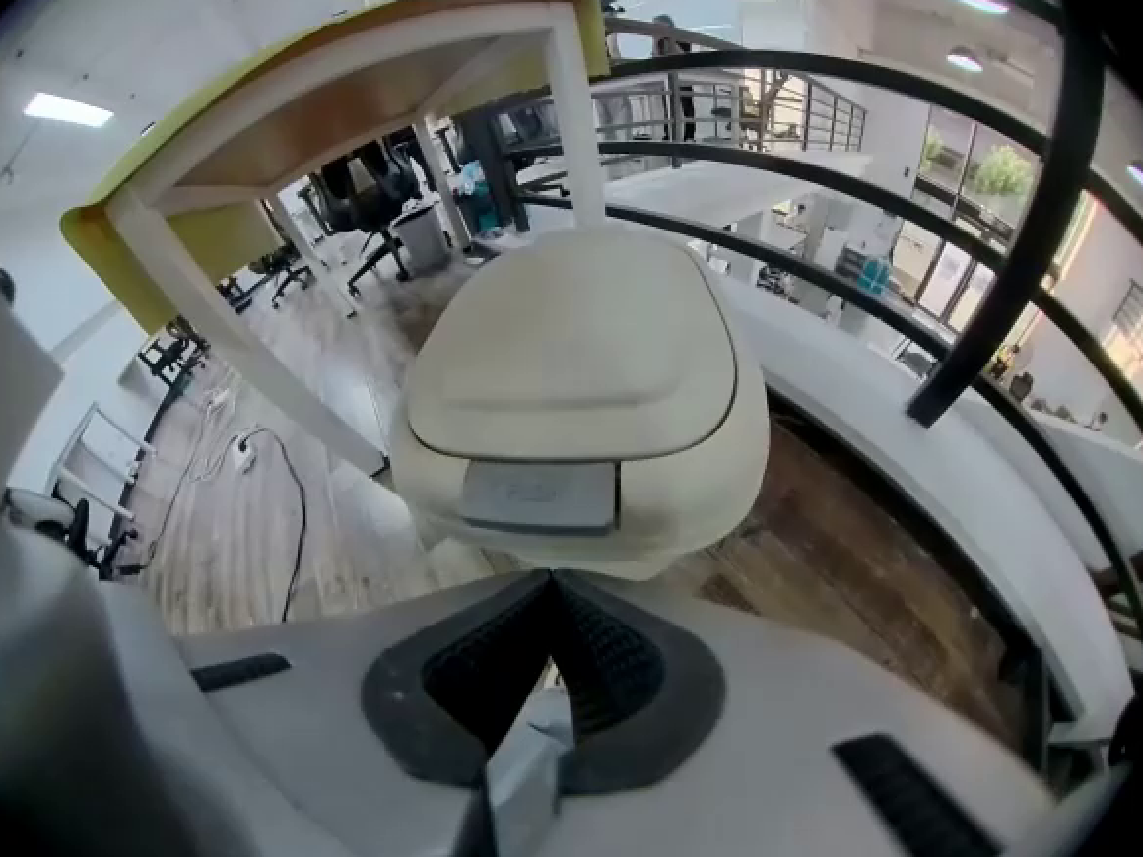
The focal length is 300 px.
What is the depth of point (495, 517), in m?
0.116
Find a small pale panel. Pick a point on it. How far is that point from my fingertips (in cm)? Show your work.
Where the fingertips would meet: at (530, 566), depth ≈ 10.7 cm
Small pale panel: at (537, 495), depth ≈ 11.6 cm
Forward = object depth − fingertip depth = 11.6 − 10.7 = 0.9 cm
Right of the fingertips ≈ 0.2 cm
Down from the fingertips ≈ -2.6 cm
Straight-line distance = √(forward² + right² + down²) = √(0.9² + 0.2² + (-2.6)²) = 2.8 cm
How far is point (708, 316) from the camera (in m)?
0.152
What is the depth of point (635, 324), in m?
0.156
